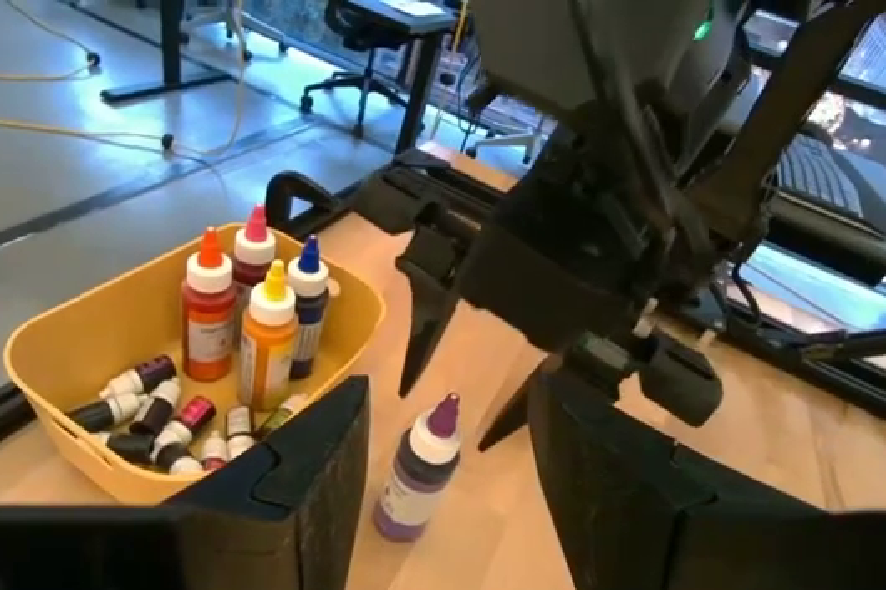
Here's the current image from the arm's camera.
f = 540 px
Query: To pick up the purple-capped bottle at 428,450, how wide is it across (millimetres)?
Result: 32 millimetres
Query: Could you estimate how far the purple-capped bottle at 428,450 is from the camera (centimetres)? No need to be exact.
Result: 29 centimetres
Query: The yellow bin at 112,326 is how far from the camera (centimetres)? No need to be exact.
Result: 35 centimetres
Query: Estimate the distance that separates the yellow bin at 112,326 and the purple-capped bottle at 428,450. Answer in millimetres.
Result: 221 millimetres
